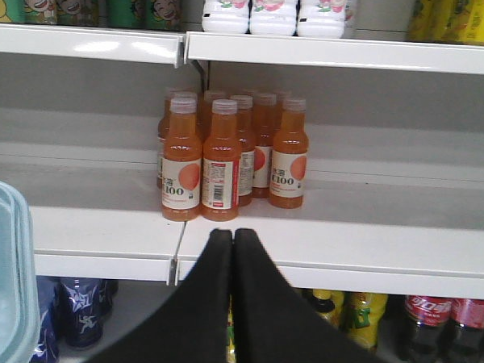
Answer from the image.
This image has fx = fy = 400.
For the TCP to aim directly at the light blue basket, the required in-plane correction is 7.3 inches to the left and 6.6 inches down.
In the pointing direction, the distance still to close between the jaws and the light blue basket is 6.7 inches.
